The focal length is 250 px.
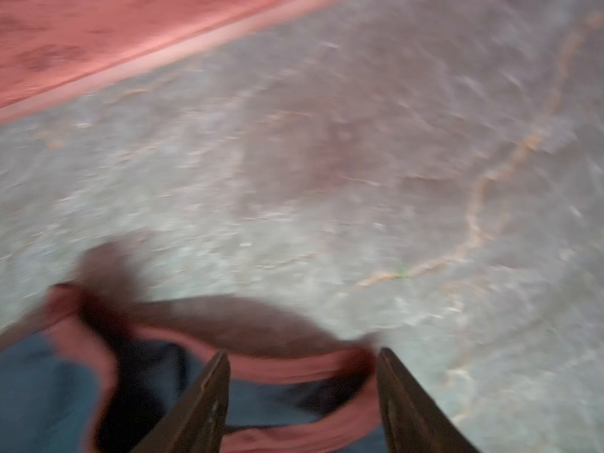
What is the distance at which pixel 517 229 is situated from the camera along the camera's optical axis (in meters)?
0.161

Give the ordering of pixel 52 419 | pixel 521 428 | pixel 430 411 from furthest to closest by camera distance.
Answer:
pixel 52 419 → pixel 521 428 → pixel 430 411

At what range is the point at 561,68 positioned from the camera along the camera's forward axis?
6.40 inches

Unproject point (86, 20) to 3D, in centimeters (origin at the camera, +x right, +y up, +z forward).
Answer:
(-15.1, 13.5, 17.3)

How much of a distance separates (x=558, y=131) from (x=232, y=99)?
0.219m

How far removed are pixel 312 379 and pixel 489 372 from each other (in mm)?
109

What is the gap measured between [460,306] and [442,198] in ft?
0.215

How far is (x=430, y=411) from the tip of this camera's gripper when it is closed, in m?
0.046

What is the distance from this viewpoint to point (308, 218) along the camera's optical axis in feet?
0.580

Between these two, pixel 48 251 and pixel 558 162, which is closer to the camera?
pixel 558 162

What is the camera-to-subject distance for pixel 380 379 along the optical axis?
0.303ft

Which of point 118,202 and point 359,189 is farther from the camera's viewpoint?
point 118,202

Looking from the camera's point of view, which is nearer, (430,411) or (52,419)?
(430,411)

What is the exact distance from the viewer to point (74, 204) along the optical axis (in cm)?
19.8

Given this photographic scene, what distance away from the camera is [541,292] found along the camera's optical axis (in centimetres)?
15.8

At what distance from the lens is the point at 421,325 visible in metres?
0.165

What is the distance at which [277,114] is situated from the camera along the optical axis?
18.3cm

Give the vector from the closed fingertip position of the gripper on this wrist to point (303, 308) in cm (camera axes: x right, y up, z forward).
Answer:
(0.3, -0.4, 7.9)

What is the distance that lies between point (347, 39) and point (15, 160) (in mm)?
281

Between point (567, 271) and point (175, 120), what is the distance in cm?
28.0

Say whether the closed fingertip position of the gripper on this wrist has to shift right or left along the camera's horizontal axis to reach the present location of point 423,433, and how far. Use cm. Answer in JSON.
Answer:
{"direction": "right", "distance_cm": 3.1}

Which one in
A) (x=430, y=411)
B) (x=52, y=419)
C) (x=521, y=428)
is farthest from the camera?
(x=52, y=419)

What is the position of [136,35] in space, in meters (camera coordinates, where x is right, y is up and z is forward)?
(-0.127, 0.138, 0.191)

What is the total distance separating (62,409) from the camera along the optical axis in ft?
0.587

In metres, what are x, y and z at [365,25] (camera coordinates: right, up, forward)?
(0.045, 0.134, 0.178)

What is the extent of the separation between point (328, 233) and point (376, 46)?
12.8cm

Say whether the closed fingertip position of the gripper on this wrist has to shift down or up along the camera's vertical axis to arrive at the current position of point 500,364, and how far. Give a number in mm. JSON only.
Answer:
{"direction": "down", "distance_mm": 31}
